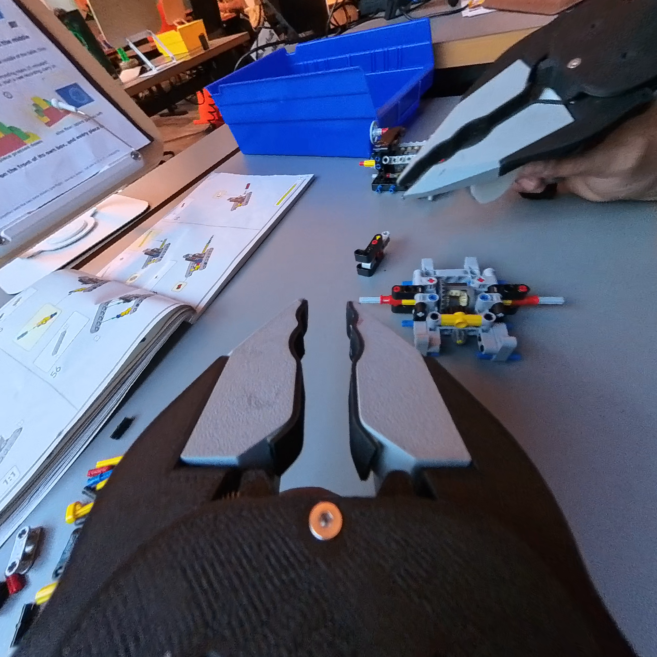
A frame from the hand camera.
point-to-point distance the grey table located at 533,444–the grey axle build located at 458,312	8.3 cm
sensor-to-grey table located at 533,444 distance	14.8 cm
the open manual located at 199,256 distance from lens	31.7 cm
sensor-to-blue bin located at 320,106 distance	36.7 cm
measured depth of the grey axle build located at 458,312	17.8 cm
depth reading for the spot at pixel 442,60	44.4 cm
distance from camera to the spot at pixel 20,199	30.7 cm
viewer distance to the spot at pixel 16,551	16.1 cm
